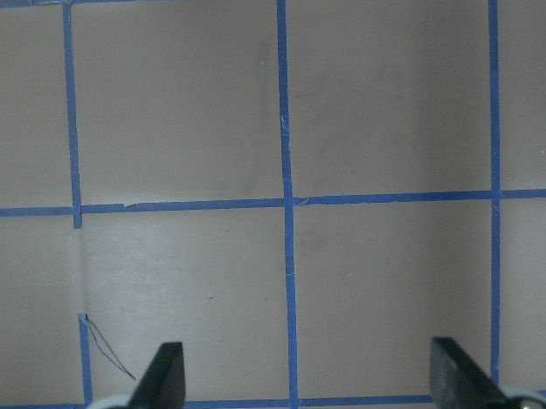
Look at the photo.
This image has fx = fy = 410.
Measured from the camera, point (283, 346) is 48.2 cm away.
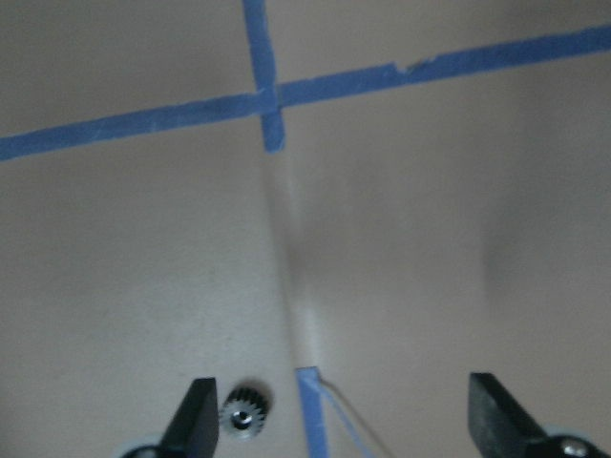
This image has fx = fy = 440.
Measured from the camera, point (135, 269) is 21.2 cm away.
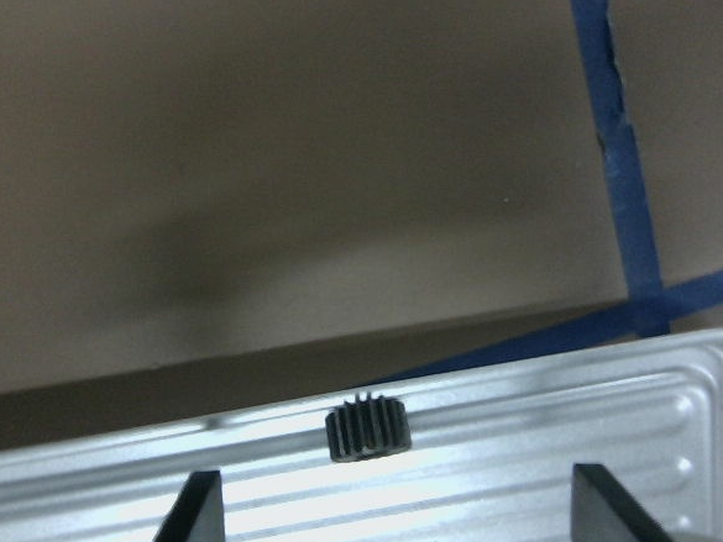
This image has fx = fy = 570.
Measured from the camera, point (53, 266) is 15.0 cm away.
